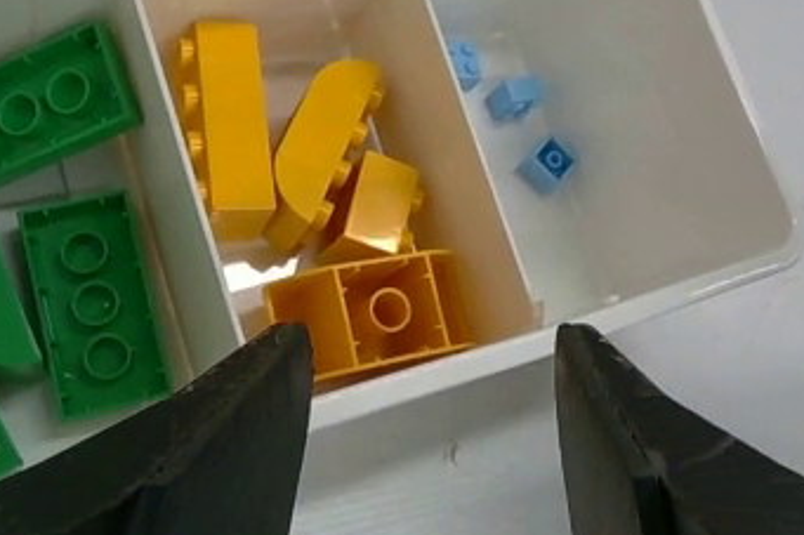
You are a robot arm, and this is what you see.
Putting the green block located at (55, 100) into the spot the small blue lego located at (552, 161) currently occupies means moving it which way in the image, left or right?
Right.
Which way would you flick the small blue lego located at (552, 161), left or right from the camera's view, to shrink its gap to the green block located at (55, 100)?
Left.
